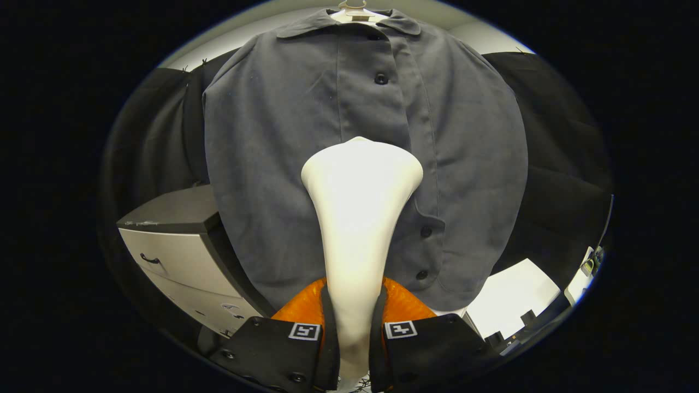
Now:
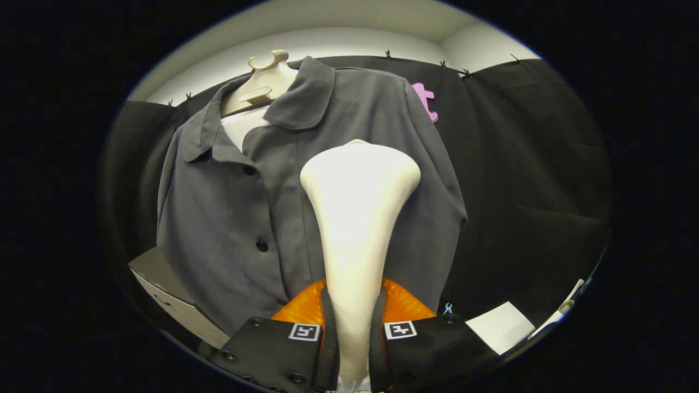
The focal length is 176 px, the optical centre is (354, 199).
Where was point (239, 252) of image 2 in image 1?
[352, 96]
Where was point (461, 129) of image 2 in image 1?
hidden
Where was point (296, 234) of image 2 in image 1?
[416, 84]
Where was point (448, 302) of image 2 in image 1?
hidden
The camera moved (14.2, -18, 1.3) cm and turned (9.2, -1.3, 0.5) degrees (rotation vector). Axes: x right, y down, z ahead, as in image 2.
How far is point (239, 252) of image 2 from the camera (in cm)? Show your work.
Match in image 1: (352, 96)
Lens distortion: too large to triangulate
Depth by eye: about 17.2 cm
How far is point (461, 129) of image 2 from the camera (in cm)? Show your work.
Match in image 1: hidden, so can't triangulate
Depth by eye: about 83.5 cm
